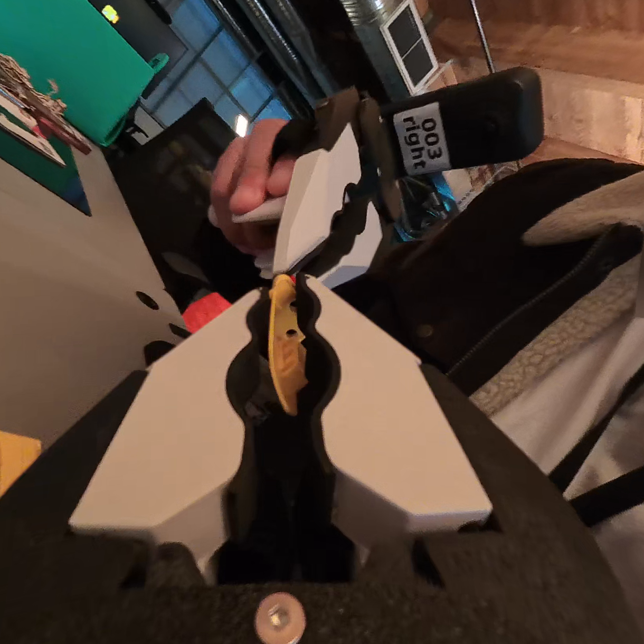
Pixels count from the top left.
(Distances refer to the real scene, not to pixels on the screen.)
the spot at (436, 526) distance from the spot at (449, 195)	4.856 meters
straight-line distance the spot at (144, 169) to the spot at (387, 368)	1.334 meters
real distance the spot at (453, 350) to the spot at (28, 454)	0.263 meters
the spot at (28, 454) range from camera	0.165 meters
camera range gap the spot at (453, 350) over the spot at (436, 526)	0.249 meters
